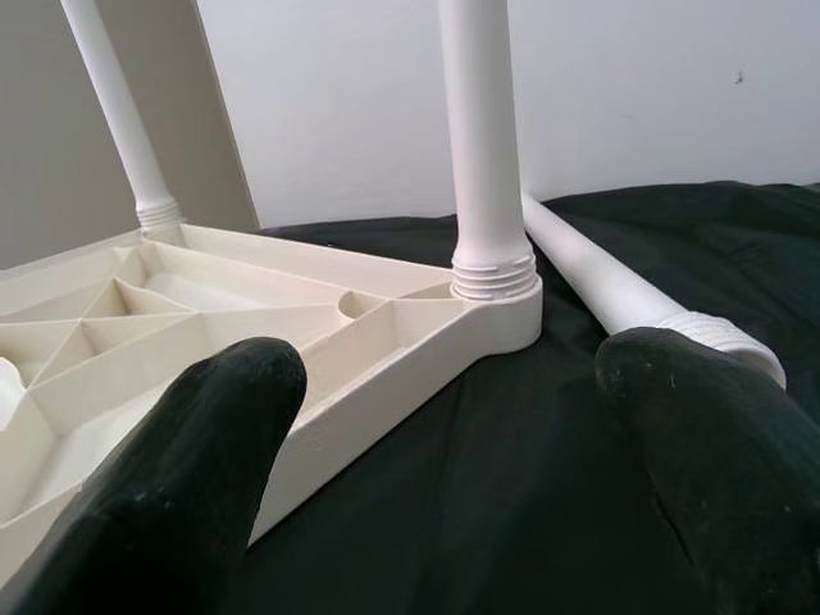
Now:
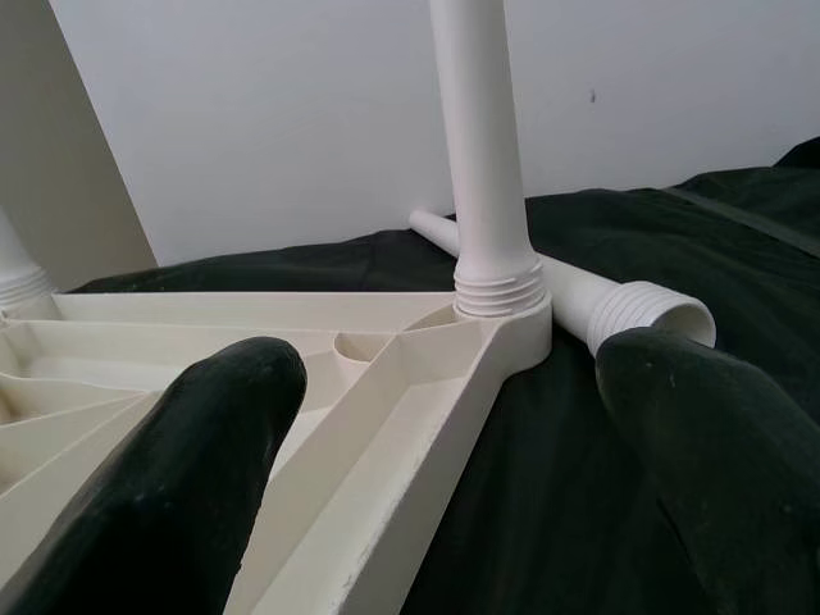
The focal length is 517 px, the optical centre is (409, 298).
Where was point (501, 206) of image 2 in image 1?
moved
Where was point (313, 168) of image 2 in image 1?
[411, 141]
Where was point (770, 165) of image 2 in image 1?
out of view
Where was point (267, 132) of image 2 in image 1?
[368, 103]
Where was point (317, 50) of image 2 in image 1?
[423, 20]
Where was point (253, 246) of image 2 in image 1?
[346, 217]
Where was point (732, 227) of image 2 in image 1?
out of view
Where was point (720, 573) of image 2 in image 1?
on the gripper
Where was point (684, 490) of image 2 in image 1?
on the gripper
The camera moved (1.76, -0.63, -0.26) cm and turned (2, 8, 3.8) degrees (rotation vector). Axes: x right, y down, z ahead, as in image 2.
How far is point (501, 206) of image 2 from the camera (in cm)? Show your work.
Match in image 1: it moved, so can't triangulate
Depth ≈ 26.9 cm
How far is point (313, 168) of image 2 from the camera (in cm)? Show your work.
Match in image 1: (411, 141)
Lens distortion: small
Corrected for the turn = (411, 141) rotated by (-2, -8, -3.8) degrees = (329, 162)
Shift in x = 329 - 313 = 16 px
Pixels from centre = 329 - 409 = -80 px
Depth = (focal length · move right - pixels from centre · move ahead) / shift = (517 · 1.76 - (-80) · (-0.26)) / 16 = (909.92 - 20.8) / 16 = 889.12 / 16 = 55.6 cm
